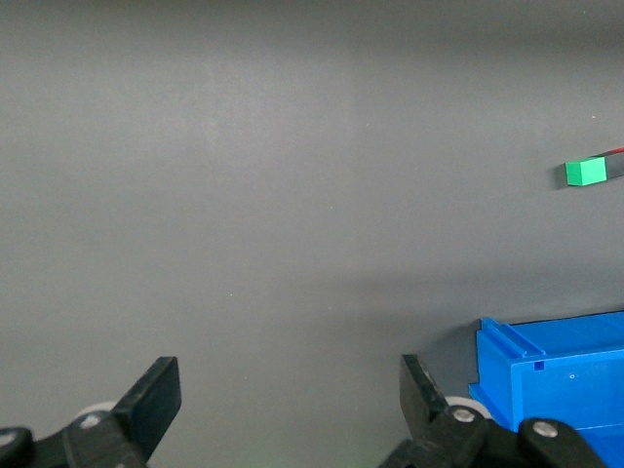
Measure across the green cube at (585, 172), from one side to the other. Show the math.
Real span ~ 3.6 cm
Edges: (583, 159), (588, 183)
Apparent span = sqrt((588 - 583)**2 + (183 - 159)**2) = 25 px
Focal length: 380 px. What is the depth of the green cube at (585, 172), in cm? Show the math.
Depth = focal length * real span / apparent span = 380 * 3.6 / 25 = 54.7 cm
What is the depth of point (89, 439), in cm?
9.9
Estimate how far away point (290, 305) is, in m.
0.609
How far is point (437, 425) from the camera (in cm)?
10.3
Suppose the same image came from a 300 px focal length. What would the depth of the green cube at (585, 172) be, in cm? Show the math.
Depth = focal length * real span / apparent span = 300 * 3.6 / 25 = 43.2 cm
